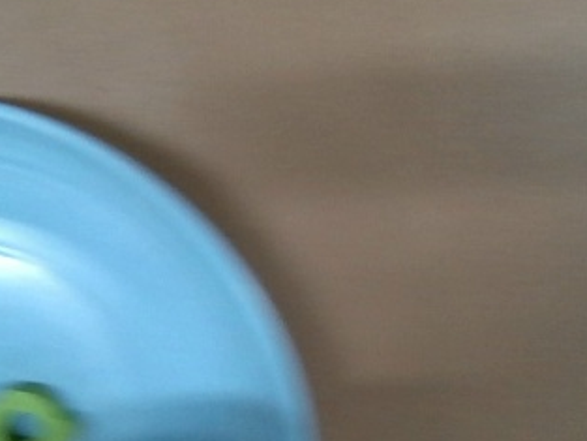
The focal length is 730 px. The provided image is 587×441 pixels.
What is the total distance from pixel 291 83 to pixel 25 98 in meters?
0.070

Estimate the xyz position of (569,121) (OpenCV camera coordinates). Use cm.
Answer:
(6.9, -2.5, 19.9)

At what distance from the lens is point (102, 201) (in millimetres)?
181

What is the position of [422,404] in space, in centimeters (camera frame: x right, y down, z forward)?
(3.6, 5.2, 20.6)

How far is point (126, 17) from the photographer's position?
19.0 centimetres

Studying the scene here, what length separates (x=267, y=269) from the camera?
0.199 metres

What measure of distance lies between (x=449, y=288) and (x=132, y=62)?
0.103 metres

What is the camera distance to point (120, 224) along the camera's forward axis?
18.3cm

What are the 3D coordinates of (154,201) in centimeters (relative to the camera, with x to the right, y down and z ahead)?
(-3.3, -0.4, 17.1)

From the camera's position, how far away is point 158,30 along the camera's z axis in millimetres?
191

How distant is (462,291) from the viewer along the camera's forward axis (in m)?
0.203

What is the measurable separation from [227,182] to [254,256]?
0.069 feet

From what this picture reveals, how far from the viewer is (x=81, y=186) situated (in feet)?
0.590

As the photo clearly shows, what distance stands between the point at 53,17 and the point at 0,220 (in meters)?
0.054

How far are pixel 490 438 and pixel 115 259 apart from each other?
0.383ft

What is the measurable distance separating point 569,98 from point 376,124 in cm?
4.9

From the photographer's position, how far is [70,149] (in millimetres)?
169

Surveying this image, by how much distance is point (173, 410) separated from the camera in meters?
0.197
